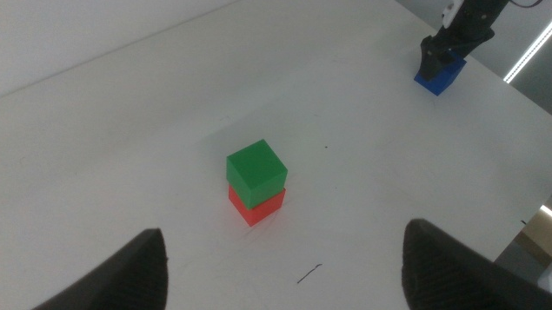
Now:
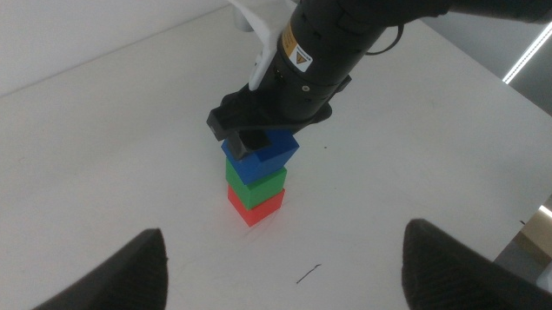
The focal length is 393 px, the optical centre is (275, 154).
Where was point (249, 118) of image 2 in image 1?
moved
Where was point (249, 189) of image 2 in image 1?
[250, 189]
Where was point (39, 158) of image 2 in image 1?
[39, 158]
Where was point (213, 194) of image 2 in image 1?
[213, 193]
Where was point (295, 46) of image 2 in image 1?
moved
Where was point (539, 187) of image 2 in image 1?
[540, 187]
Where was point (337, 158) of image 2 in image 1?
[338, 158]
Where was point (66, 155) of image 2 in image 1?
[66, 155]
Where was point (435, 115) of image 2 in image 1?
[436, 115]
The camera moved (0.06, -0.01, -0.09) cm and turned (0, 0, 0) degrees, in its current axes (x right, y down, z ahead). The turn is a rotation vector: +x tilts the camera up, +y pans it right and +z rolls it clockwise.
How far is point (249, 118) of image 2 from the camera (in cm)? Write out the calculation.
Same point in image 1: it moved, so can't triangulate
Depth ≈ 31.3 cm
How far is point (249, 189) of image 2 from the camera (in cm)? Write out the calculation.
Same point in image 1: (250, 189)
Lens distortion: small
Corrected for the turn = (250, 189) rotated by (0, 0, 0) degrees = (250, 189)
Parallax in x = 250 − 249 = 1 px, too small to triangulate
Depth ≈ 42.2 cm
